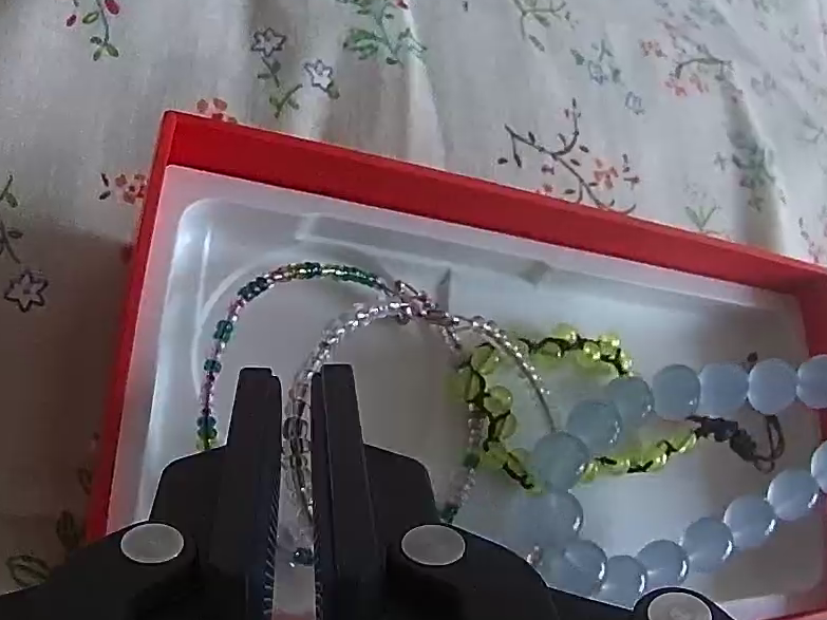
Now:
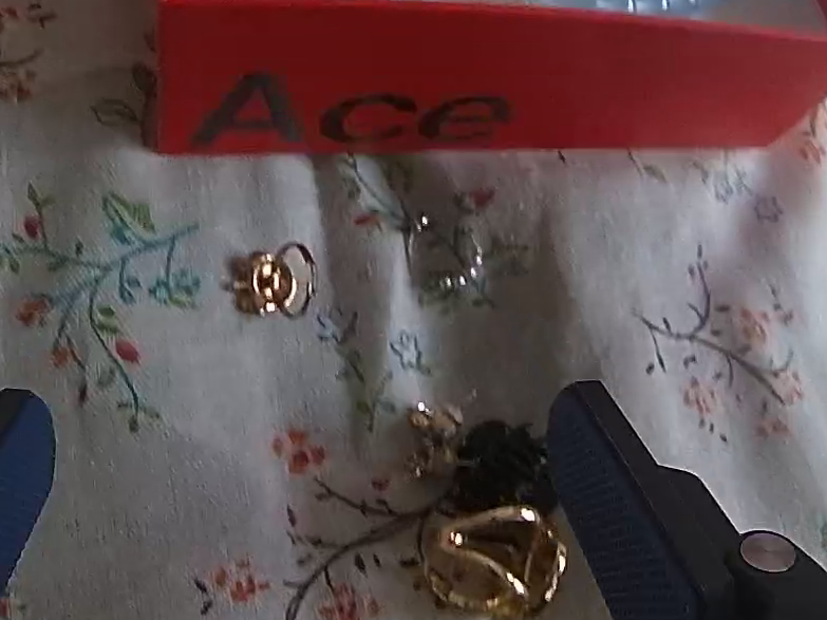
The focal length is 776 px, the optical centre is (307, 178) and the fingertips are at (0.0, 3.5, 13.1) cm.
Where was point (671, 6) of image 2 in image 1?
[688, 574]
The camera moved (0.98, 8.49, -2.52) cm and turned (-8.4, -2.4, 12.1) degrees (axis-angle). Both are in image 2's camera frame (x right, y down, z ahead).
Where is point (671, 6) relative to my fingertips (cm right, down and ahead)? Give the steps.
In image 1: (688, 574)
Lens distortion: too large to triangulate
Depth ≈ 16.8 cm
Right of the camera ≈ 8.7 cm
Down from the camera ≈ -4.1 cm
From the fingertips = (right, down, depth) - fingertips = (8.7, -4.1, 16.8) - (0.0, 3.5, 13.1) = (8.7, -7.6, 3.7) cm
Would the fingertips close on that exact spot? no
